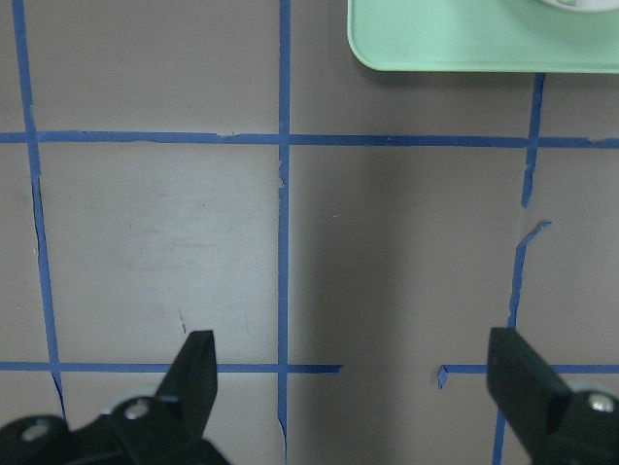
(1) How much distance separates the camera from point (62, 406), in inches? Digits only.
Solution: 19.5
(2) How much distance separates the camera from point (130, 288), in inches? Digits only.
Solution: 18.4
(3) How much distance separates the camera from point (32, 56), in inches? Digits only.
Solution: 16.7
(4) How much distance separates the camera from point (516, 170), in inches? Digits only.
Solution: 17.4
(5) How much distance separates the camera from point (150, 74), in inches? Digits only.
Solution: 16.8
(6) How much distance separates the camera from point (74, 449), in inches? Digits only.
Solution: 3.8
